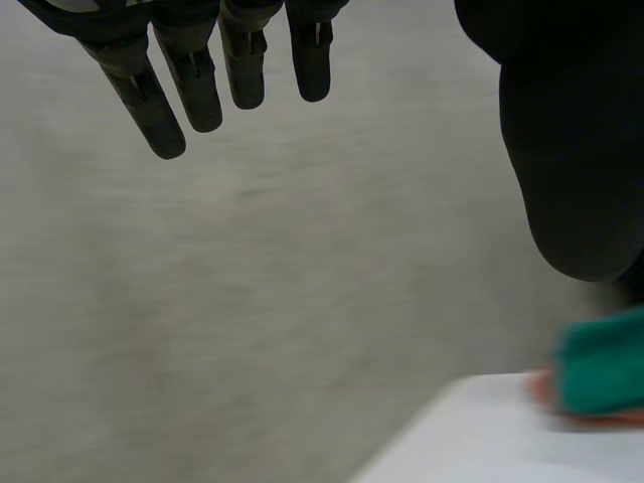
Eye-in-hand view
Now determine: the spot at x=380, y=148 or the spot at x=575, y=411, which is farther from the camera? spot at x=380, y=148
What distance separates the spot at x=522, y=258 from the camera? (Unit: inches) Just the number. 47.7
Tell me if the spot at x=311, y=342 is farther away than the spot at x=135, y=399. yes
I need to know which of the spot at x=308, y=221 and the spot at x=213, y=412 is farther from the camera. spot at x=308, y=221
Distance of the spot at x=135, y=399 relative to the spot at x=308, y=221? (Unit: inches) Just the number. 17.3
